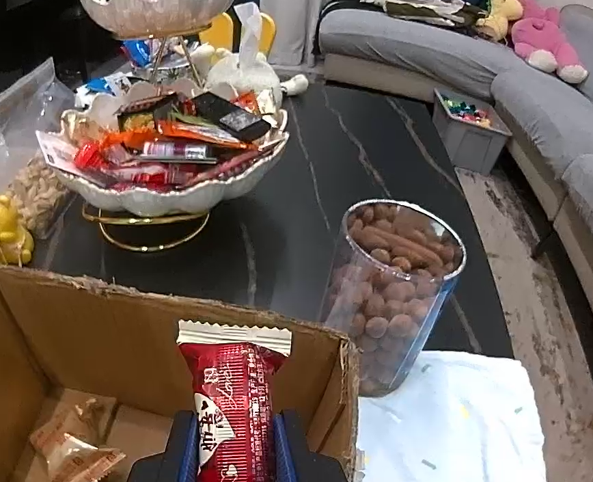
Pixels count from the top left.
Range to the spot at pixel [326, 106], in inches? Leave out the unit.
32.5
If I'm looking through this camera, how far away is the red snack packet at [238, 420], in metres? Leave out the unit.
0.104
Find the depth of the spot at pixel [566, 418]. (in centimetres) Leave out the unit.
78.3
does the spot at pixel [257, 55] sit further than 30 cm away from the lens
Yes
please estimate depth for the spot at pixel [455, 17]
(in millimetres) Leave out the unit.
1719
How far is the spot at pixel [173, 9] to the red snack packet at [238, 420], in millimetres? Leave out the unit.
428
